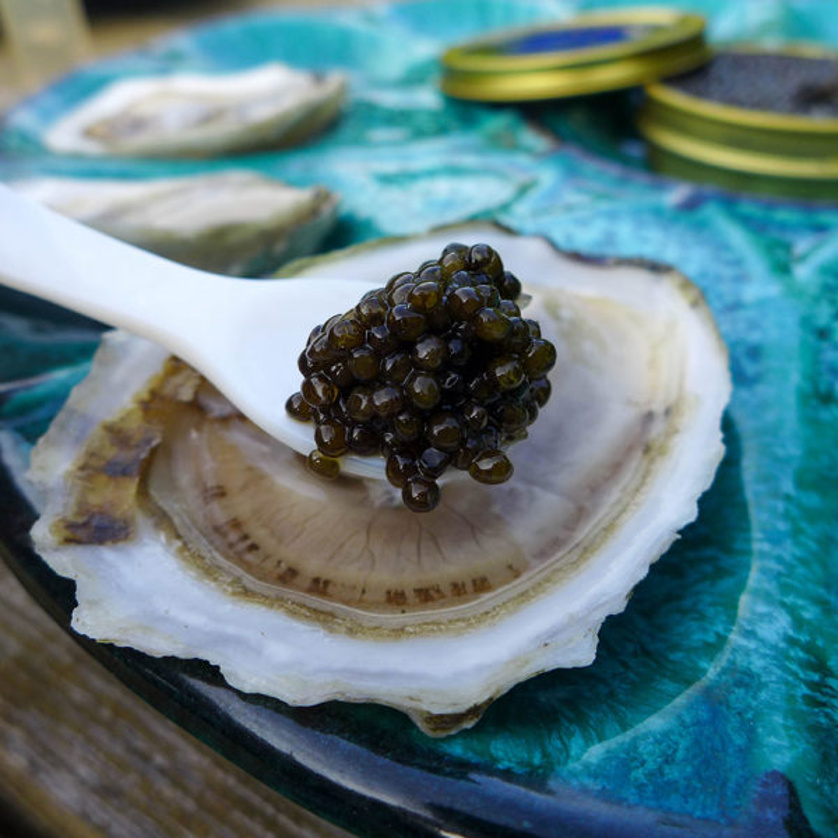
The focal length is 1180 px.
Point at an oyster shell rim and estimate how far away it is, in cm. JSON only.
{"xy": [535, 631], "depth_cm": 11.7}
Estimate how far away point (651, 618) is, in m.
0.13
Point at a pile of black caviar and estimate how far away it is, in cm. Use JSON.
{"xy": [428, 375], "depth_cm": 11.8}
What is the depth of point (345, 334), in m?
0.12
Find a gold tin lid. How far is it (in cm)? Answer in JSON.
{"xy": [576, 56], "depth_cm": 23.5}
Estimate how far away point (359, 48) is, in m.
0.31
